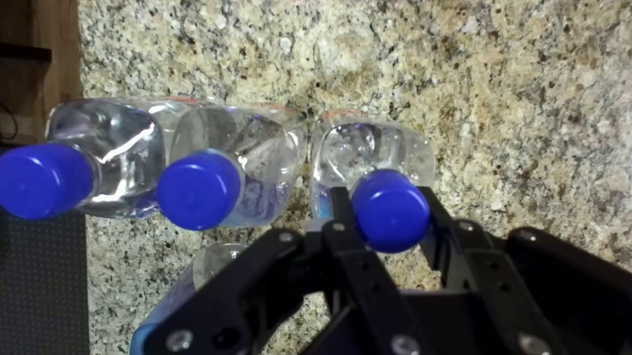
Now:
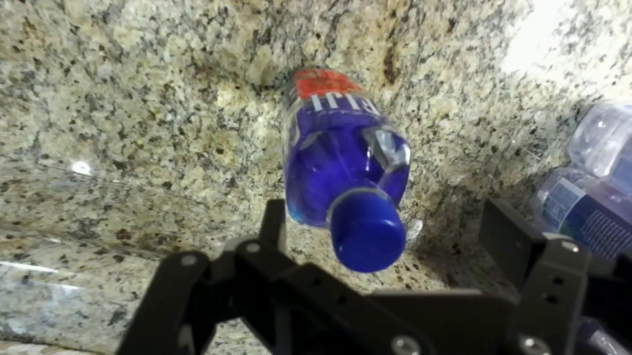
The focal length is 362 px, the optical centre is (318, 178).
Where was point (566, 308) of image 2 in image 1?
on the gripper
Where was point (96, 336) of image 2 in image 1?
out of view
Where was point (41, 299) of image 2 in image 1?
out of view
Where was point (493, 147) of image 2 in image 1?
out of view
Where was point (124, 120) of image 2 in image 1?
out of view
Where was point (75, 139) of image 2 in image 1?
out of view
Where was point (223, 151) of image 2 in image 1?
out of view
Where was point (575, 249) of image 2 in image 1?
on the gripper
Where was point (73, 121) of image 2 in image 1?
out of view
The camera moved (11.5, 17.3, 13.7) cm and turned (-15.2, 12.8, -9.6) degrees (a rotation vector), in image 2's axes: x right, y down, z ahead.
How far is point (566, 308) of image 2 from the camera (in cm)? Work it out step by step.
In image 1: it moves with the camera, so can't triangulate
Depth by eye ≈ 8.1 cm
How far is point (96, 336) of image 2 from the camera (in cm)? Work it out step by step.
In image 1: out of view, so can't triangulate
Depth by eye ≈ 23.9 cm
